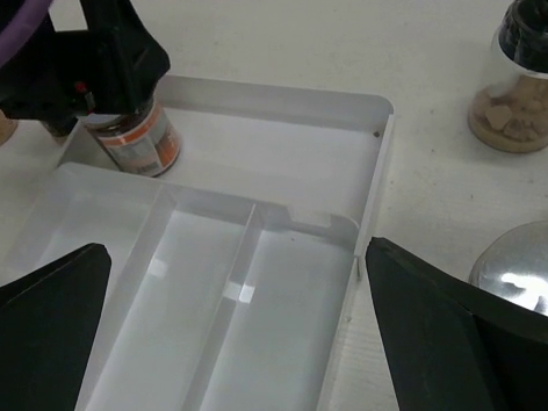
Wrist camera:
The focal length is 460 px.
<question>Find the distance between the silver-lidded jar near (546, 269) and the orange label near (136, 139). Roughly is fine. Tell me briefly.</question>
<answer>About 29 centimetres, straight-line.</answer>
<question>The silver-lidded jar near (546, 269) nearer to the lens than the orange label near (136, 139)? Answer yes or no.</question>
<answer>yes</answer>
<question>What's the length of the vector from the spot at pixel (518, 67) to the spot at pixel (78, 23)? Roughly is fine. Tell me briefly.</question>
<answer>Around 49 centimetres, point to point.</answer>
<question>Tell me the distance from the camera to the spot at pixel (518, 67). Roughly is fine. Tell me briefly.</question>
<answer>29 centimetres, roughly.</answer>
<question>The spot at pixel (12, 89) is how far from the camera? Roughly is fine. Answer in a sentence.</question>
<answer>I'd say 24 centimetres.</answer>
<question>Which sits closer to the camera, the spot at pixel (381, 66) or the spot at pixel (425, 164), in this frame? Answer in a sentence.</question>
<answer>That would be the spot at pixel (425, 164).</answer>
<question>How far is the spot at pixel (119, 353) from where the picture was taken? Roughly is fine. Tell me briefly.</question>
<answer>33 centimetres, roughly.</answer>
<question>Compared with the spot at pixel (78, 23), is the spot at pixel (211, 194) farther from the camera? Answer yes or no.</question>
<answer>no</answer>
